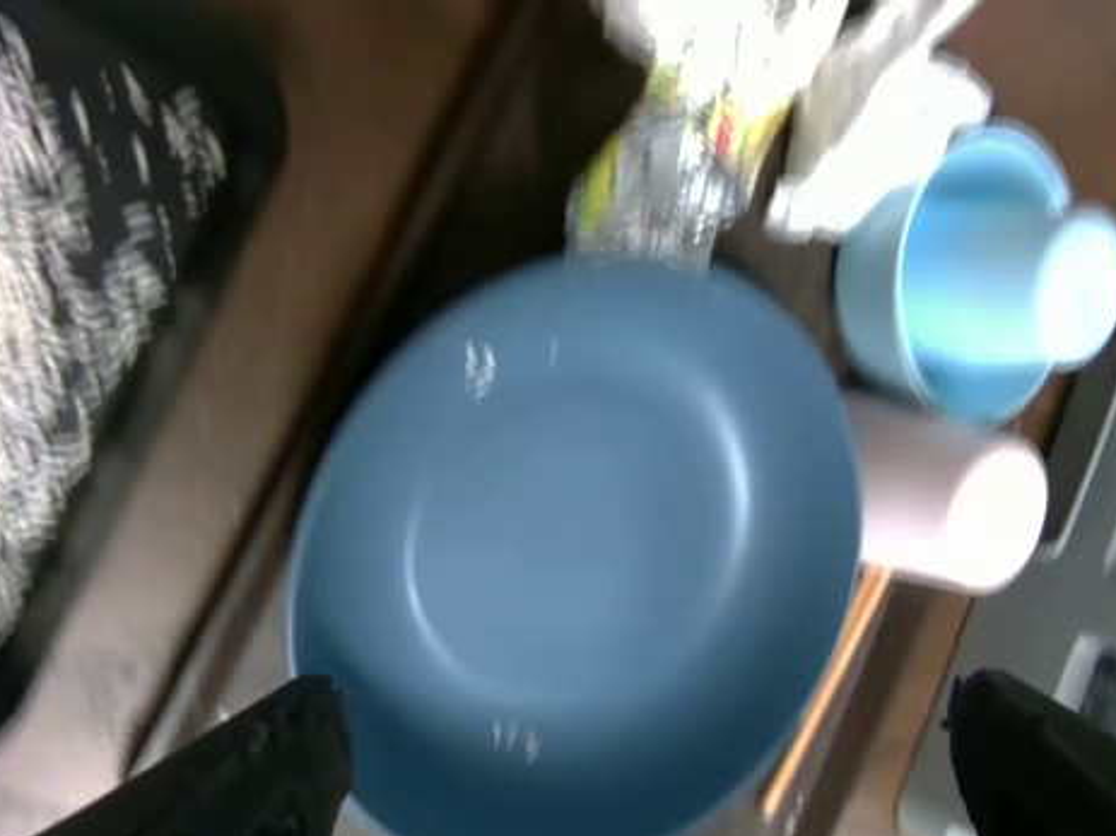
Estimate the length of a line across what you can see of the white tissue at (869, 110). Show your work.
Physical size ≈ 5.7 cm
Endpoints: (822, 62), (928, 172)
Size in pixels = √((928 − 822)² + (172 − 62)²) = 153 px
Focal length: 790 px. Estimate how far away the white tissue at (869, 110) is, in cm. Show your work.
Distance from the camera = focal length × physical size / size in pixels = 790 × 5.7 / 153 = 29.4 cm
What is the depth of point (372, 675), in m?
0.248
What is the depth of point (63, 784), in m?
0.216
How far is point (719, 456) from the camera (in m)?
0.308
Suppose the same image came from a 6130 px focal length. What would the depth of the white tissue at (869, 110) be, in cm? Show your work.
Distance from the camera = focal length × physical size / size in pixels = 6130 × 5.7 / 153 = 228.4 cm
